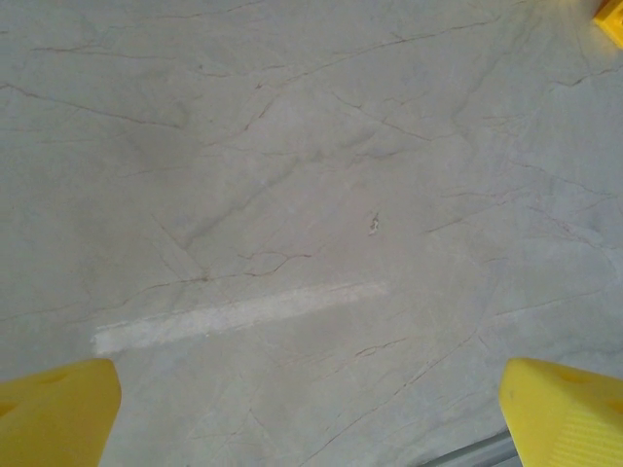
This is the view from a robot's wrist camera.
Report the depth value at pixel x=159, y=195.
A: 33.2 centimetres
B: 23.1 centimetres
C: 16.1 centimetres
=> C
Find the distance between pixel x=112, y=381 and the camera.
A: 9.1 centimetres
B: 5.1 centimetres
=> A
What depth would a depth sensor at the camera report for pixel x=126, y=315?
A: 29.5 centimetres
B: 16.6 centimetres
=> B
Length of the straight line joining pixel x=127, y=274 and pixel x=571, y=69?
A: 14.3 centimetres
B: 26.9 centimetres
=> B
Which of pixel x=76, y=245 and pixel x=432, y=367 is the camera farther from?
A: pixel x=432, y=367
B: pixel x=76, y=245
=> A
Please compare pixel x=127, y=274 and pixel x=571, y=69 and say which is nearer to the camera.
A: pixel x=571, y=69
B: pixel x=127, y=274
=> B
